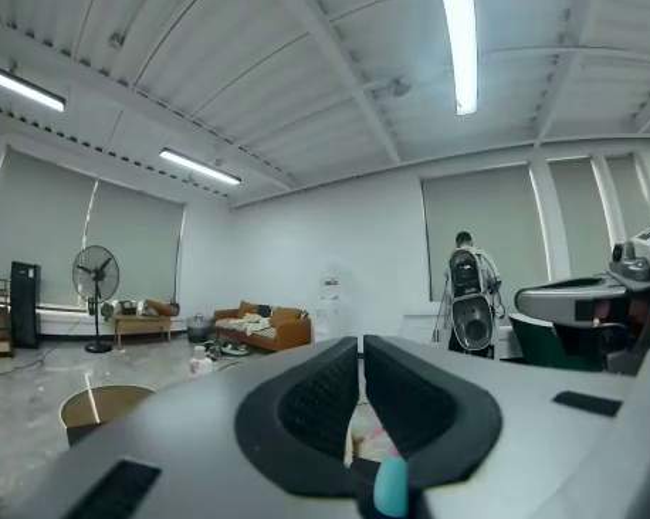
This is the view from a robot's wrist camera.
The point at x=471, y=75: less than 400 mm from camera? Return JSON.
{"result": false}
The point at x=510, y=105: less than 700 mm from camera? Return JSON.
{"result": false}
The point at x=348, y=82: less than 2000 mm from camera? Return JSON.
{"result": true}
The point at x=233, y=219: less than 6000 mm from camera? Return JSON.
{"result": true}
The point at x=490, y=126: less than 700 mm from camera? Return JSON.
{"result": false}
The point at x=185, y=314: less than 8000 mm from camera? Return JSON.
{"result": true}
